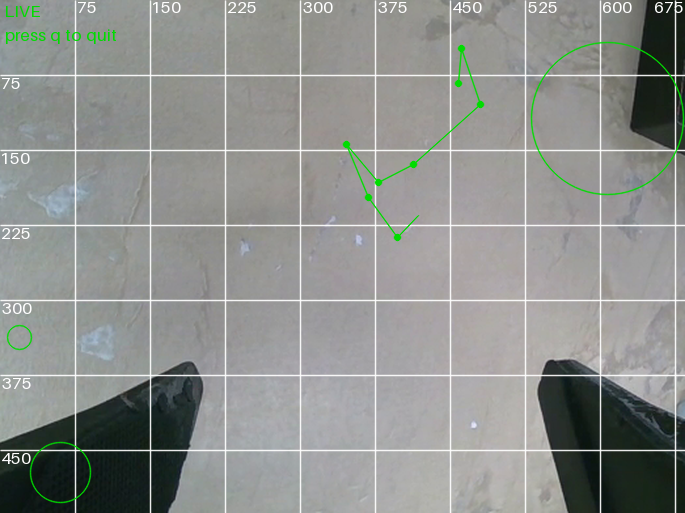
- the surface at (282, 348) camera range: 32.8 cm.
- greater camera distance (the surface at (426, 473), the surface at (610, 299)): The surface at (610, 299).
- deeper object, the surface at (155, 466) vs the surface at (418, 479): The surface at (418, 479).
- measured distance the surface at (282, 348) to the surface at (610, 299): 29.8 cm.
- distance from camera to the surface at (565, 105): 42.5 cm.
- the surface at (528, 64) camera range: 40.6 cm.
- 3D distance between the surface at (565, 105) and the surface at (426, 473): 29.6 cm.
